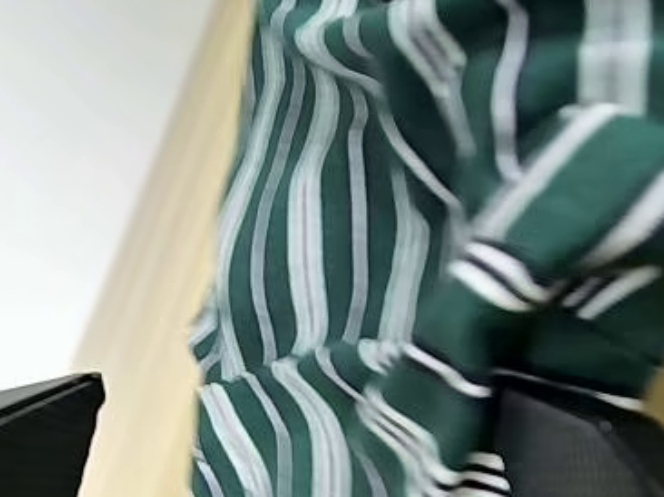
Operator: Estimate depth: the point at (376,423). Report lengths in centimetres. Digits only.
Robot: 12
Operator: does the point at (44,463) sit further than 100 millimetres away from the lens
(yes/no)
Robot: no
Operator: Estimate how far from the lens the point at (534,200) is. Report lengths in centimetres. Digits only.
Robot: 10
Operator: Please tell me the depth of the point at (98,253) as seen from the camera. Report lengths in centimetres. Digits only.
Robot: 66
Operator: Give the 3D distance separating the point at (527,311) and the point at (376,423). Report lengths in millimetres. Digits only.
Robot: 44
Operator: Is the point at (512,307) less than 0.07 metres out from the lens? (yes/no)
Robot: no
